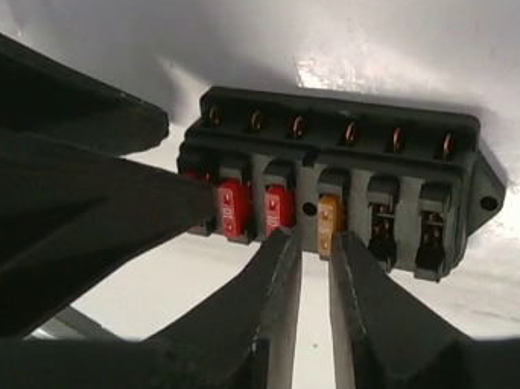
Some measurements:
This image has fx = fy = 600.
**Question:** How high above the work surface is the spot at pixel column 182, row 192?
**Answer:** Its height is 1.9 in.

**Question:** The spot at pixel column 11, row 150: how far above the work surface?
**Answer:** It's 3.5 in up.

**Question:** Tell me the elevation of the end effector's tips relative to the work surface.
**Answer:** I'd estimate 2.7 in.

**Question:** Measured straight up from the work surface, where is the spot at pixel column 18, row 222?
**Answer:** Its height is 3.4 in.

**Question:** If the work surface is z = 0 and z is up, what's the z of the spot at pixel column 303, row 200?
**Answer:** It's 0.9 in up.

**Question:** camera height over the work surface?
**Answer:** The camera is at 7.0 in.

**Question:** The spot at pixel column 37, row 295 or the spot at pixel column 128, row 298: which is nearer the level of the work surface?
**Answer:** It's the spot at pixel column 128, row 298.

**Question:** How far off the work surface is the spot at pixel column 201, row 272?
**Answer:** Its height is 0.0 in.

